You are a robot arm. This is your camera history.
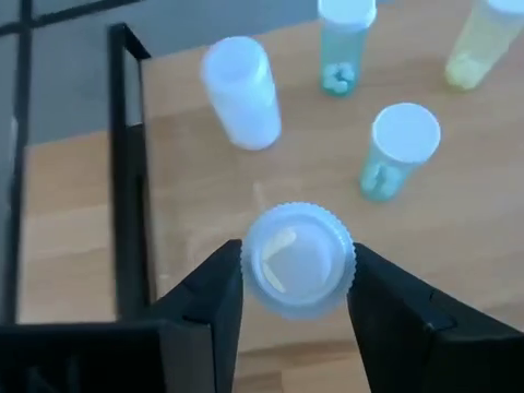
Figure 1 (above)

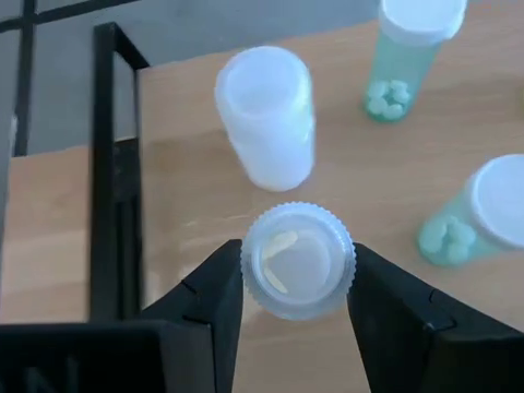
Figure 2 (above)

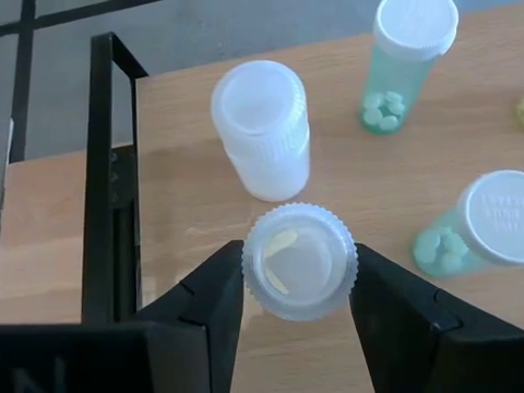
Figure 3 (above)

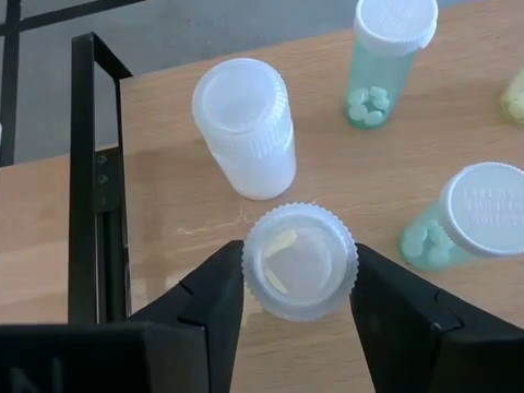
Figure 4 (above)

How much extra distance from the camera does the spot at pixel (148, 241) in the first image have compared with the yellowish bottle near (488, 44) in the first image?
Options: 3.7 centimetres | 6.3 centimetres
3.7 centimetres
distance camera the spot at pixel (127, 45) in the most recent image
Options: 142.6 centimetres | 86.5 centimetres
142.6 centimetres
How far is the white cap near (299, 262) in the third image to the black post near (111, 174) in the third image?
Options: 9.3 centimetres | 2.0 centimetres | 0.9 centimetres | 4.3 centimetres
9.3 centimetres
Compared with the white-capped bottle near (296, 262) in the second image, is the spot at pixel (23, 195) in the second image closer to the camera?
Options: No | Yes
No
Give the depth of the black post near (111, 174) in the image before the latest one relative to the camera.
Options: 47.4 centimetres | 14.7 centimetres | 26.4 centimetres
14.7 centimetres
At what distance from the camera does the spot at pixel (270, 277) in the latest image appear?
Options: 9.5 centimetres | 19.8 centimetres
9.5 centimetres
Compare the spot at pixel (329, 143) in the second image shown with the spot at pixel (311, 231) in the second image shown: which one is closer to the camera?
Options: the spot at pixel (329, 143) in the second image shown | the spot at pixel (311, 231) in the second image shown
the spot at pixel (311, 231) in the second image shown
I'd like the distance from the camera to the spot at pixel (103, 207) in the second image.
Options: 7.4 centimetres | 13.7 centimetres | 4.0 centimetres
13.7 centimetres
